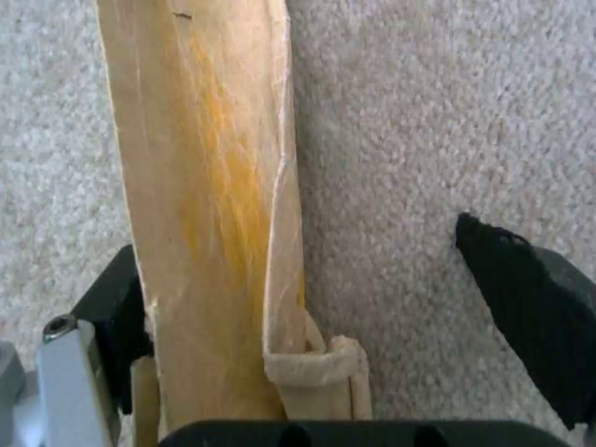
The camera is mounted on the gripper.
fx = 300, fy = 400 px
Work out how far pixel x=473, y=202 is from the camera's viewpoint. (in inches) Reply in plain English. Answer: The depth of pixel x=473, y=202 is 4.3 inches.
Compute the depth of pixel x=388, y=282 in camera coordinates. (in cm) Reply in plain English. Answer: The camera is separated from pixel x=388, y=282 by 11.3 centimetres.
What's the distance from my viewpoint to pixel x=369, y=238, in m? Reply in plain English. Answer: Pixel x=369, y=238 is at a depth of 0.116 metres.
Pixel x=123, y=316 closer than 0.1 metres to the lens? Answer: yes
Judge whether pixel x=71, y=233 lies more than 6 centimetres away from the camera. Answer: yes
